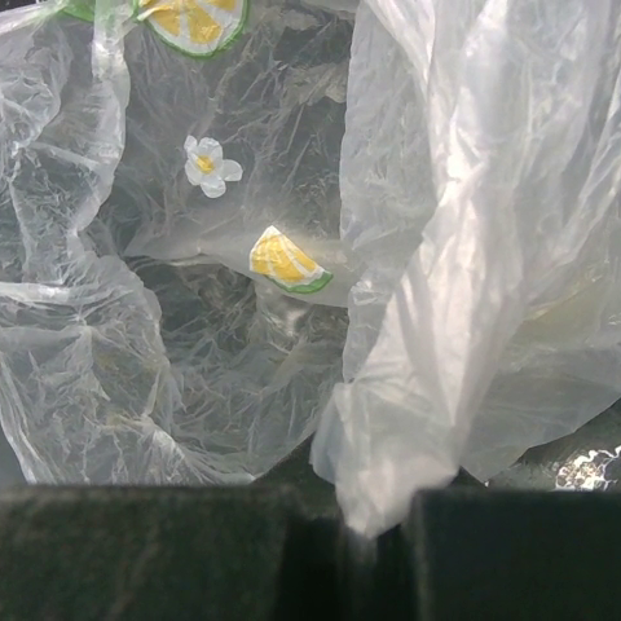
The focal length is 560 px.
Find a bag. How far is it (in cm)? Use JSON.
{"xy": [252, 214], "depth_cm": 32.7}
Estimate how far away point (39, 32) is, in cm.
26.7
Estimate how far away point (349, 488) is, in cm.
7.7
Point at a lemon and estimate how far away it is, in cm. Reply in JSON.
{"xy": [282, 264], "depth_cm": 32.5}
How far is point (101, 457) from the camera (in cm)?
21.2
